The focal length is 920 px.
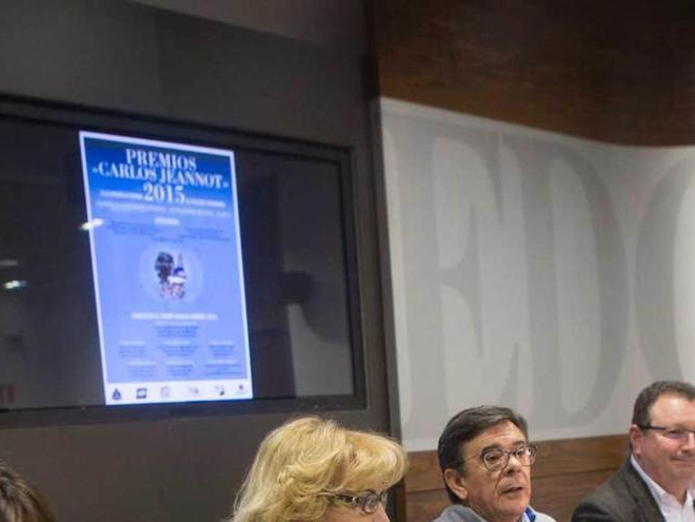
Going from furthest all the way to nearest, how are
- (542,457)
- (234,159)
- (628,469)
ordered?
(542,457), (234,159), (628,469)

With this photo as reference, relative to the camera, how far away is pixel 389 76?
361cm

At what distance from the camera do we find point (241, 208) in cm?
325

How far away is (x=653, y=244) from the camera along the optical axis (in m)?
4.48

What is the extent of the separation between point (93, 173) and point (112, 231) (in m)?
0.19

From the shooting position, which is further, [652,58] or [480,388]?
[652,58]

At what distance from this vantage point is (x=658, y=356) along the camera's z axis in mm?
4449

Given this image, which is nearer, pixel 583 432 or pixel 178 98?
pixel 178 98

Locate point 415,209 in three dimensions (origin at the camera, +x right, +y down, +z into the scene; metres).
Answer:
(0.27, -0.21, 3.66)

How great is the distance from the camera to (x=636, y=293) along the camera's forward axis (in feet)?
14.6

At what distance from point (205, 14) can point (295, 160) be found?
618 mm

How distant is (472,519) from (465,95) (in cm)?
213

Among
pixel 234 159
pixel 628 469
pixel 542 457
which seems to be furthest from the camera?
pixel 542 457

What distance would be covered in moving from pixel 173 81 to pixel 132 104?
18cm

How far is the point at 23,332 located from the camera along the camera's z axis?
2679 millimetres

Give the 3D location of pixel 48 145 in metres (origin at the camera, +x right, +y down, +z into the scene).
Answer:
(-0.91, -0.35, 2.79)

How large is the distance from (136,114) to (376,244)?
1.09m

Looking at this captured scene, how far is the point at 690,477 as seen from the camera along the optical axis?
2724mm

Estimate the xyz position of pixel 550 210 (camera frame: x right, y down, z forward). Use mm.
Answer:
(911, -227, 4139)

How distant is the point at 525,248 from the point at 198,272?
5.25 ft

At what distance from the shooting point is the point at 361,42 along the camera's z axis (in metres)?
3.72

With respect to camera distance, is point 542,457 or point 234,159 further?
point 542,457

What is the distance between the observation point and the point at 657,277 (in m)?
4.47
